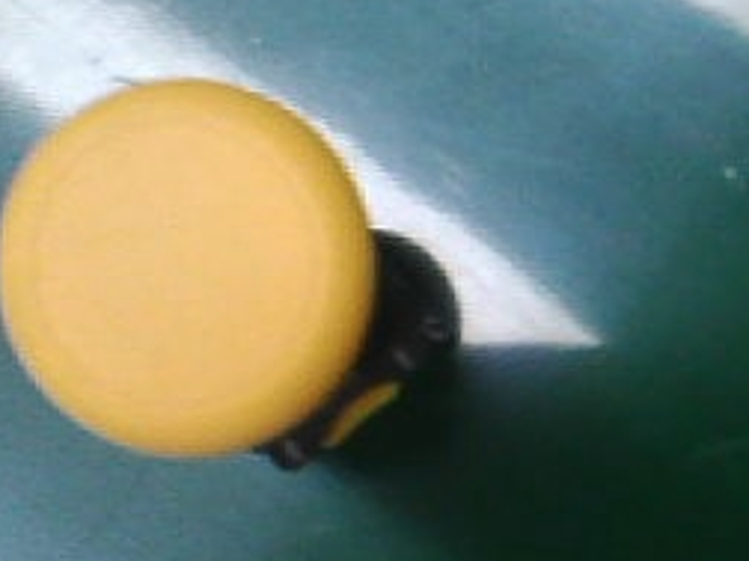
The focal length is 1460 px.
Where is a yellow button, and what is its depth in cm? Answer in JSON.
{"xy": [185, 244], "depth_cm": 12.1}
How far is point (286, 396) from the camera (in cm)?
12.2
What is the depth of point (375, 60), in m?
0.218
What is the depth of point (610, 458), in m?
0.214
